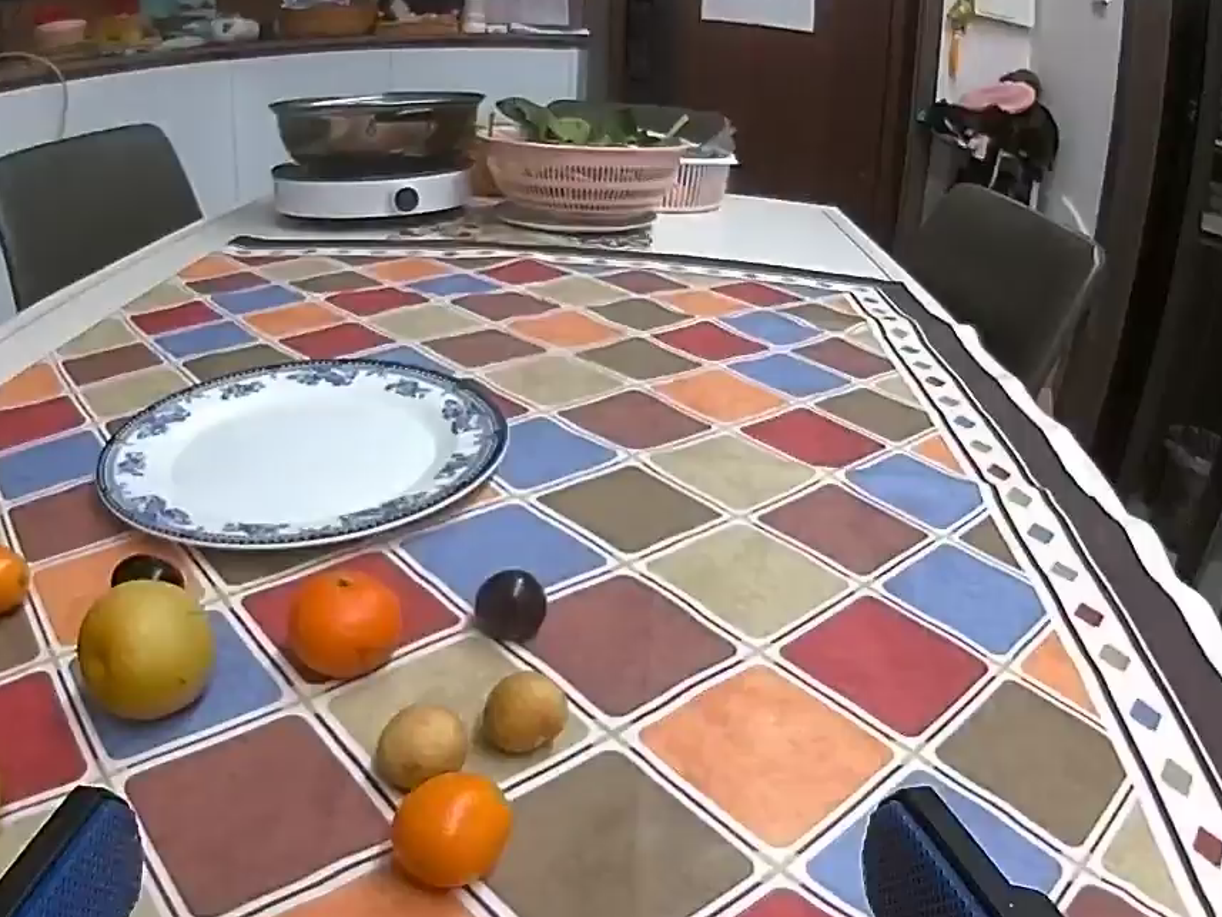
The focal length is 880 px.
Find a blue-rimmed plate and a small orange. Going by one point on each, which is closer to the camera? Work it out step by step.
Blue-rimmed plate: pixel (312, 454), depth ~ 46.3 cm
Small orange: pixel (455, 820), depth ~ 22.8 cm
Compare the depths: 22.8 < 46.3
Closer to the camera: small orange
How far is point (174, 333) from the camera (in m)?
0.651
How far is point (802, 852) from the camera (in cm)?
24.6
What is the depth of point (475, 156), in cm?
101.9
